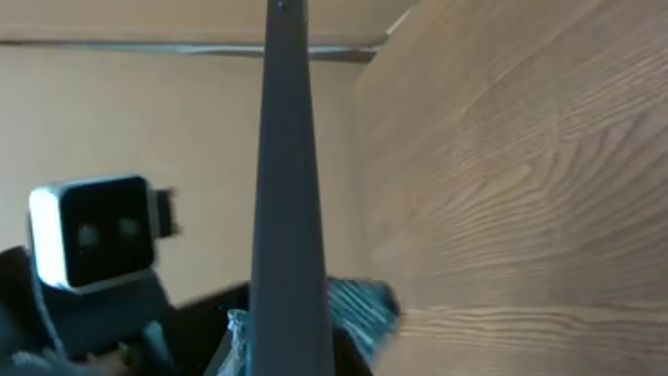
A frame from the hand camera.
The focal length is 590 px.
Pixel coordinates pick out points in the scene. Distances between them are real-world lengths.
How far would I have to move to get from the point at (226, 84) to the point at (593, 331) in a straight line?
Straight line: 70.9 cm.
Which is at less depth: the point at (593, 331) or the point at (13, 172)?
The point at (593, 331), I think.
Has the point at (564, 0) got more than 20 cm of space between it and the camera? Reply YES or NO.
YES
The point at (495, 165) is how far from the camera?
It's about 57.8 cm away.
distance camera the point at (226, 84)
About 98.6 cm.
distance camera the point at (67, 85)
Around 91.3 cm.
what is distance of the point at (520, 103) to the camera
Estimated at 53.2 cm.
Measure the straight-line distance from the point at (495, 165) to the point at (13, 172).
approx 70.5 cm
